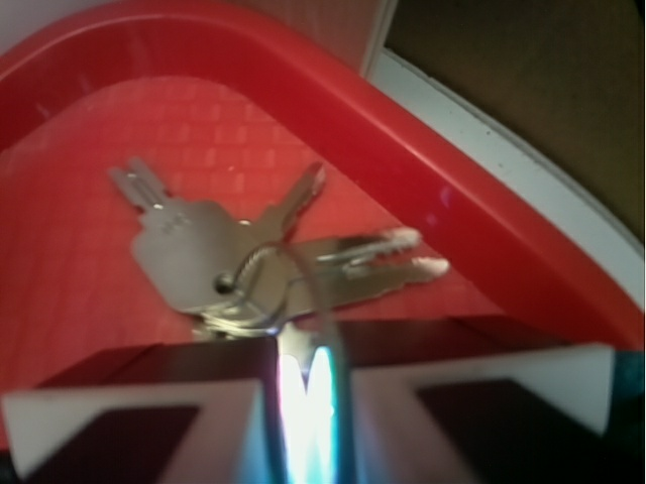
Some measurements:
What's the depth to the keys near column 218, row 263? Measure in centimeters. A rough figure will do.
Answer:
The camera is 7 cm from the keys near column 218, row 263.
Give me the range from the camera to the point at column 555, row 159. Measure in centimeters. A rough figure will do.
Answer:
Roughly 11 cm.
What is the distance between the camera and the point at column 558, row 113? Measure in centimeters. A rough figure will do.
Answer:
10 cm.
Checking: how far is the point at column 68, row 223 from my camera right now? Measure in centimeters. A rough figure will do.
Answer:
Its depth is about 8 cm.
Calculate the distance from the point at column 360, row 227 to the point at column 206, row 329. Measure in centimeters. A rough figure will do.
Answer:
approx 4 cm
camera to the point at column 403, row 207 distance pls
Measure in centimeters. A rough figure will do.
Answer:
Close to 9 cm.
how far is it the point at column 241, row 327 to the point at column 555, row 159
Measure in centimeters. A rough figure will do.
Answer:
About 11 cm, straight-line.
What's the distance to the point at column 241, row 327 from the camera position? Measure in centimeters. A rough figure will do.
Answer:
The depth is 7 cm.
